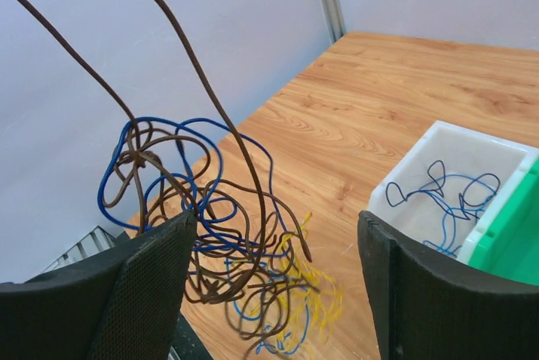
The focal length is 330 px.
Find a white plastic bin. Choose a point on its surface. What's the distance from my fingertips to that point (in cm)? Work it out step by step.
Where the fingertips would meet: pixel (277, 219), depth ~ 14.9 cm
White plastic bin: pixel (473, 154), depth ~ 40.1 cm
Forward = object depth - fingertip depth = 40.1 - 14.9 = 25.2 cm
Right of the fingertips ~ 23.4 cm
Down from the fingertips ~ -4.8 cm
Straight-line distance = sqrt(forward**2 + right**2 + down**2) = sqrt(25.2**2 + 23.4**2 + (-4.8)**2) = 34.7 cm
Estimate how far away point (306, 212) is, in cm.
49.4
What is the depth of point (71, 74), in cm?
51.7
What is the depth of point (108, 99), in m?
0.565
